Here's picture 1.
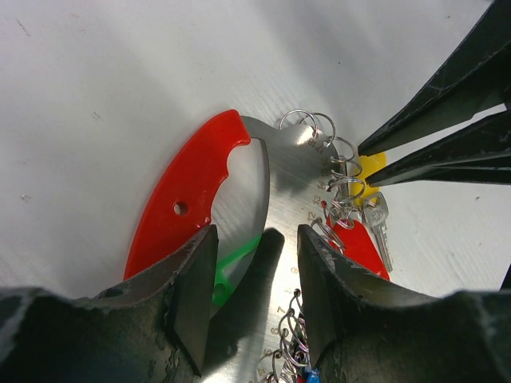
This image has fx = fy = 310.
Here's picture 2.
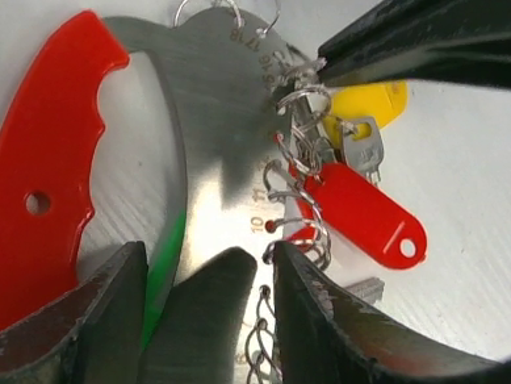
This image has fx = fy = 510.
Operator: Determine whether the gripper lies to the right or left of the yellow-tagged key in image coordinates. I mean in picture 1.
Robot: left
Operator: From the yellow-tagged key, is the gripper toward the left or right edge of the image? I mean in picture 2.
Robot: left
